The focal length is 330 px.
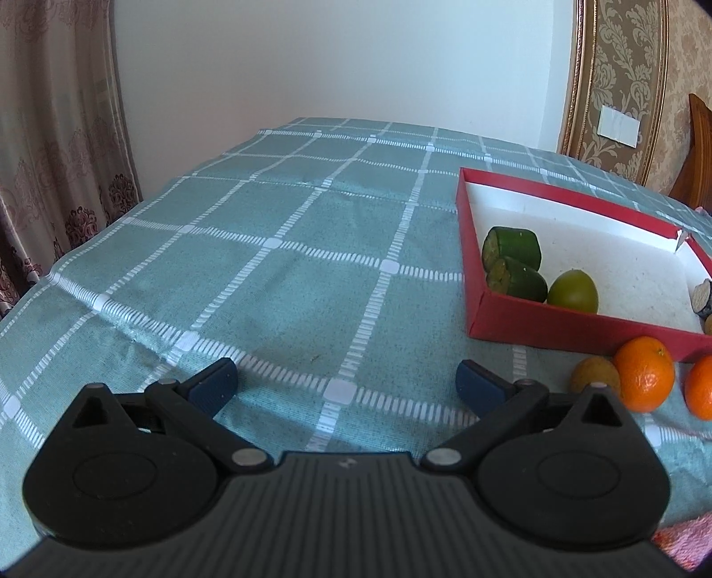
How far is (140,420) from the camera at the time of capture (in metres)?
0.08

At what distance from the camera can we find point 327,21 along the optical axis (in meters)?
0.61

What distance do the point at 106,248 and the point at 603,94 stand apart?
3.506 ft

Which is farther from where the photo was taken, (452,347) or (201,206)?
(201,206)

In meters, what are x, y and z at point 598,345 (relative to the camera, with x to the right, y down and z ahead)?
(0.145, 0.037, 0.148)

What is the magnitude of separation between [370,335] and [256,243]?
0.12 meters

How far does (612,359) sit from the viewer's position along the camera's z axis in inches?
5.38

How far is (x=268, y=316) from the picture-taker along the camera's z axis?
187 millimetres

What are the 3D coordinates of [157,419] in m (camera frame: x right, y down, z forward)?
(-0.057, 0.042, 0.082)

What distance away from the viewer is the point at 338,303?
198 mm

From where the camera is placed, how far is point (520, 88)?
2.240ft

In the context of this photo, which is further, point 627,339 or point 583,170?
point 583,170

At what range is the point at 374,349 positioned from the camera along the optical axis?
0.557 feet

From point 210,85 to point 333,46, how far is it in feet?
1.09

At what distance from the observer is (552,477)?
47 millimetres

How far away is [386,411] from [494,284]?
0.323 ft

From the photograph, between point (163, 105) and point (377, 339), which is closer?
point (377, 339)

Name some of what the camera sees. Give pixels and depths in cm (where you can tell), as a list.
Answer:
- green round fruit (572,291): 15.9 cm
- curtain (53,147)
- red tray (534,318): 15.1 cm
- small brown fruit (595,376)
